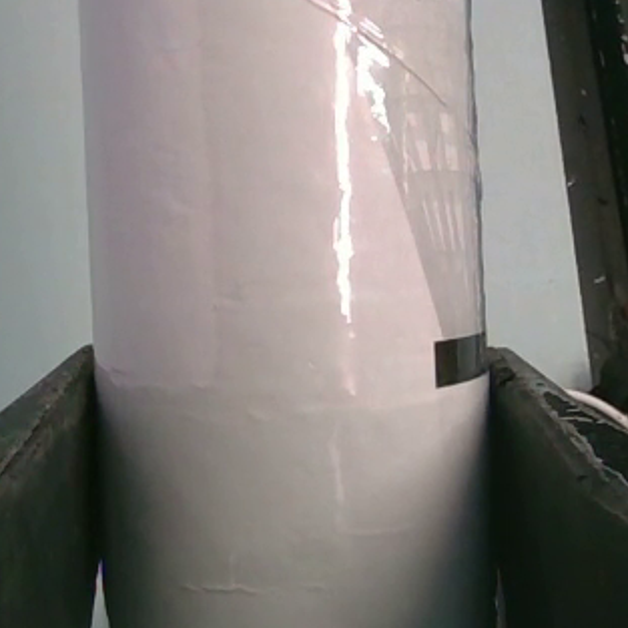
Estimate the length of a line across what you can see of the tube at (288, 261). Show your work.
Actual size ≈ 5.4 cm
Endpoints: (93, 269), (480, 254)
Apparent size = sqrt((480 - 93)^2 + (269 - 254)^2) = 387 px
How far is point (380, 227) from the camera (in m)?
0.110
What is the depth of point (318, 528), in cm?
10.8
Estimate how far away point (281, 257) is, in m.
0.107
